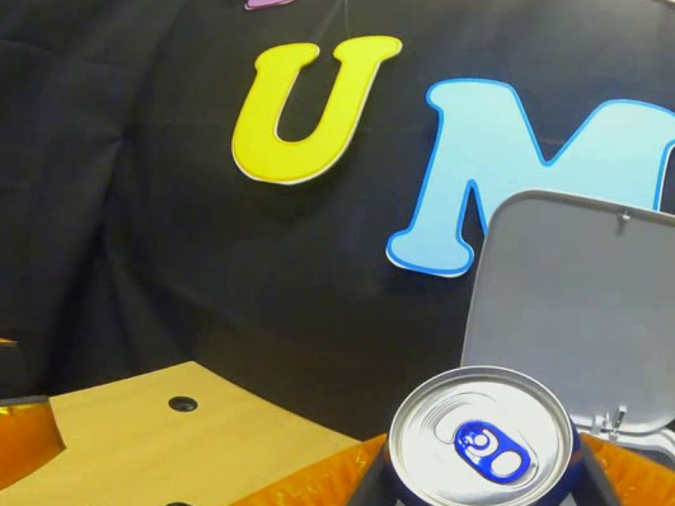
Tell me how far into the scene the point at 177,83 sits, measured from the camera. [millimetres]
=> Approx. 866 millimetres.
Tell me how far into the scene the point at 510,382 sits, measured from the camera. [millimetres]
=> Approx. 130 millimetres.
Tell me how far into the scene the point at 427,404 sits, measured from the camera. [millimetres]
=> Approx. 134 millimetres.
